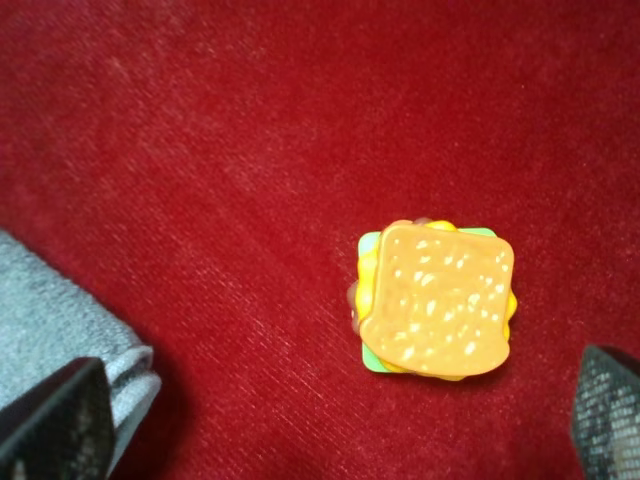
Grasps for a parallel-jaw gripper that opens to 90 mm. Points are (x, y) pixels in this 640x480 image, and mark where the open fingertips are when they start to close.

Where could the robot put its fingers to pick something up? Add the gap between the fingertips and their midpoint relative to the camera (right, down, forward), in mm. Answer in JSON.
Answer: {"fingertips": [[400, 391], [454, 198]], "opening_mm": 76, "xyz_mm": [42, 19, 228]}

